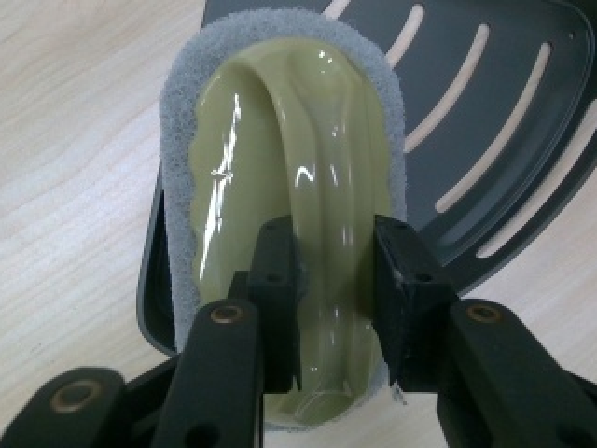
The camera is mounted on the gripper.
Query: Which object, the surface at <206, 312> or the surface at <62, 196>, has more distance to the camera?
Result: The surface at <62, 196>.
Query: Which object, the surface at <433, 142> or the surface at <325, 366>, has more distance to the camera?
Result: The surface at <433, 142>.
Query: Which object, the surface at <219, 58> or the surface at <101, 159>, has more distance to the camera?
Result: The surface at <101, 159>.
